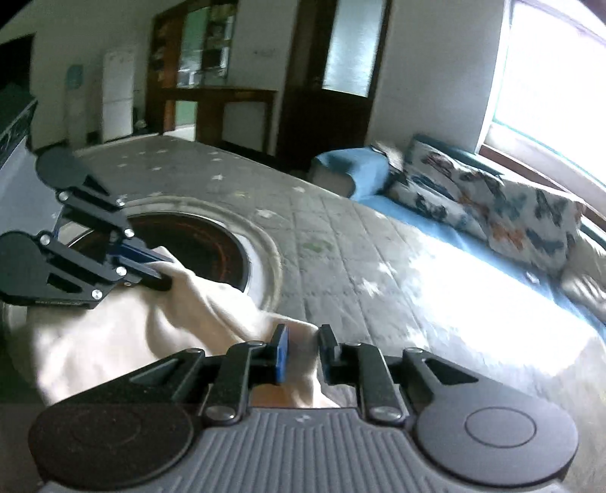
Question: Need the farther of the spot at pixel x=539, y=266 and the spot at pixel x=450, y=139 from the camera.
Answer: spot at pixel x=450, y=139

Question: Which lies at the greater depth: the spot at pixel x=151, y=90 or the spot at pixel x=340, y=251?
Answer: spot at pixel x=151, y=90

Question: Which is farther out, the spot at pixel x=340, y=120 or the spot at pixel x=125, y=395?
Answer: spot at pixel x=340, y=120

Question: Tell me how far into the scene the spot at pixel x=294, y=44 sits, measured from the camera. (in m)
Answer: 1.88

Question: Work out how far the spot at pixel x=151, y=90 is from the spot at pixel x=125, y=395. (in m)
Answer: 5.00

